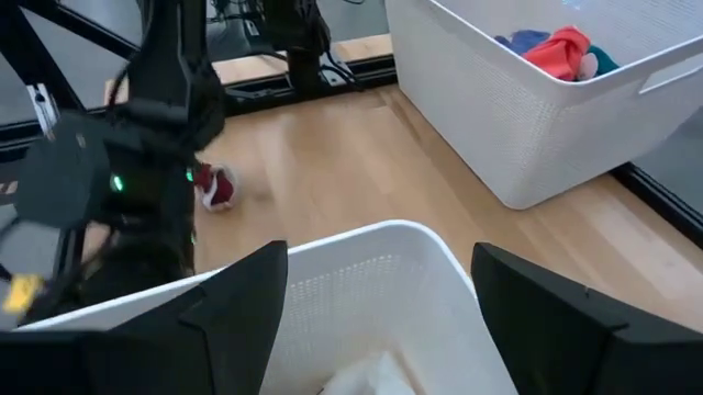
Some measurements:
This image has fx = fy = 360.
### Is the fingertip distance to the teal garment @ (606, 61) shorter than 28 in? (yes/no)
yes

